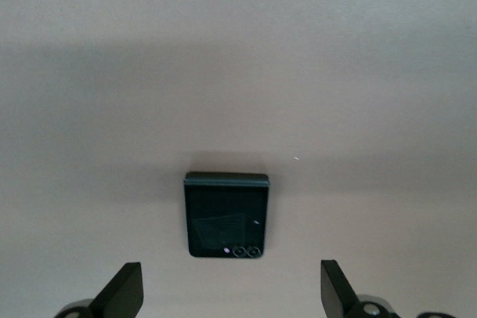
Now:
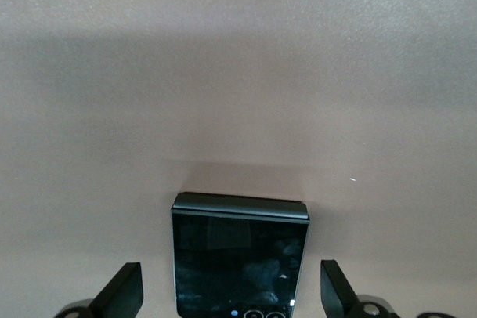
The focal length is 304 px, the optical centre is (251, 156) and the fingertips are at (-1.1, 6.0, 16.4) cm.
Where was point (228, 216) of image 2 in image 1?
[220, 184]
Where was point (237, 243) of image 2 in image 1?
[226, 202]
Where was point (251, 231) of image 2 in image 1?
[234, 193]
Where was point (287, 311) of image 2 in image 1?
[260, 246]
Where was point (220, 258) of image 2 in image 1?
[216, 212]
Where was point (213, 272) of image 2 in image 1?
[211, 222]
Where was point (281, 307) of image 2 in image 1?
[256, 243]
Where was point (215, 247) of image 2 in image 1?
[212, 205]
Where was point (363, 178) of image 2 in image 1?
[302, 157]
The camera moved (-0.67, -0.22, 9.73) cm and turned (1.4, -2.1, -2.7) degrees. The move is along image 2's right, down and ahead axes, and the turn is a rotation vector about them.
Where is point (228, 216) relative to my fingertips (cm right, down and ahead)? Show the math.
Same point in image 1: (220, 184)
Lens distortion: small
Without the rotation = (220, 184) rotated by (-1.4, 2.1, 2.7) degrees = (230, 190)
Shift in y = 190 − 216 = -26 px
Pixels from centre = 190 − 156 = 34 px
Depth = (focal length × move down − pixels from centre × move ahead) / shift = (304 × (-0.22) − 34 × 9.73) / (-26) = (-66.88 − 330.82) / (-26) = -397.7 / (-26) = 15.3 cm
Right of the camera = (x − centre x) × depth / focal length = (228 − 251) × 15.3 / 304 = -1.2 cm
Down from the camera = (y − centre y) × depth / focal length = (216 − 156) × 15.3 / 304 = 3.0 cm
From the fingertips = (right, down, depth) − fingertips = (-1.2, 3.0, 15.3) − (-1.1, 6.0, 16.4) = (-0.1, -3.0, -1.1) cm
Would closing now pinch that exact spot? no
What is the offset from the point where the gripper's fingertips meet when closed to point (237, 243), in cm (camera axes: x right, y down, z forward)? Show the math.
Same point in image 1: (226, 202)
Lens distortion: small
Without the rotation = (226, 202) rotated by (-1.4, 2.1, 2.7) degrees = (235, 209)
Shift in y = 209 − 243 = -34 px
Pixels from centre = 209 − 156 = 53 px
Depth = (focal length × move down − pixels from centre × move ahead) / shift = (304 × (-0.22) − 53 × 9.73) / (-34) = (-66.88 − 515.69) / (-34) = -582.57 / (-34) = 17.1 cm
Right of the camera = (x − centre x) × depth / focal length = (237 − 251) × 17.1 / 304 = -0.8 cm
Down from the camera = (y − centre y) × depth / focal length = (243 − 156) × 17.1 / 304 = 4.9 cm
From the fingertips = (right, down, depth) − fingertips = (-0.8, 4.9, 17.1) − (-1.1, 6.0, 16.4) = (0.3, -1.1, 0.7) cm
Would closing now pinch that exact spot? maybe
